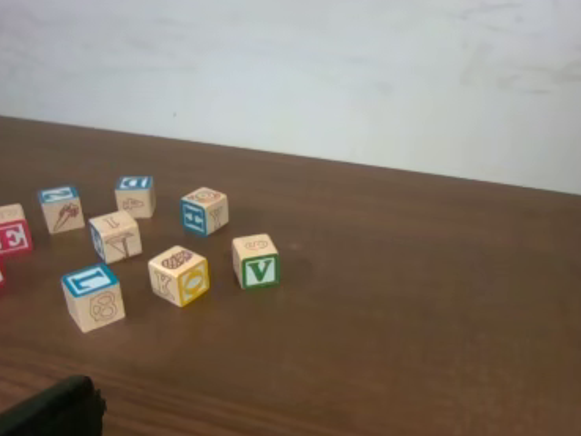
[request] Would you agree or disagree that, from the camera's view, the pale block at (180, 268) is not on the gripper's left?
[reply] disagree
[request] Slicing the image top to bottom at a point between the pale block at (180, 268) and the red-edged cube at (5, 224), would the pale block at (180, 268) be in the left or right half?
[reply] right
